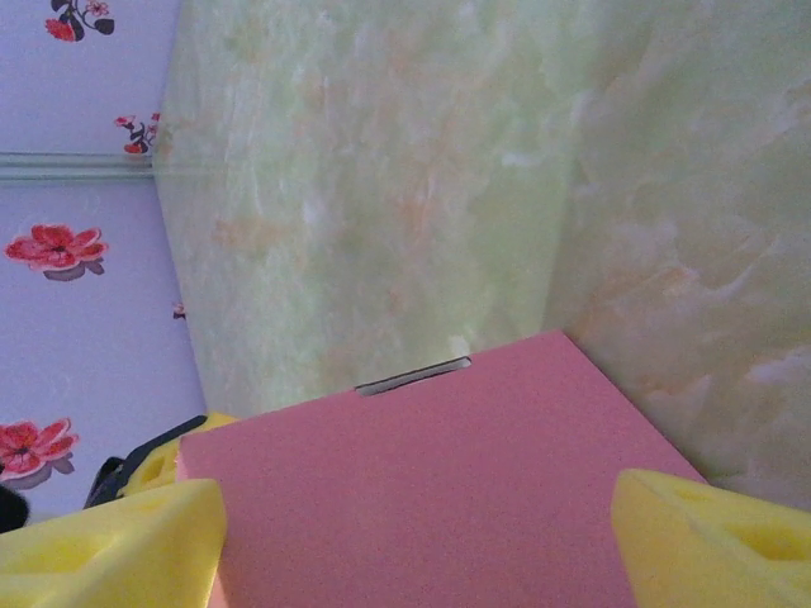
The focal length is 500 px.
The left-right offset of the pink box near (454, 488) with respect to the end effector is 0.9 centimeters right.
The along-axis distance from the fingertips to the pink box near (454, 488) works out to 1.6 centimeters.
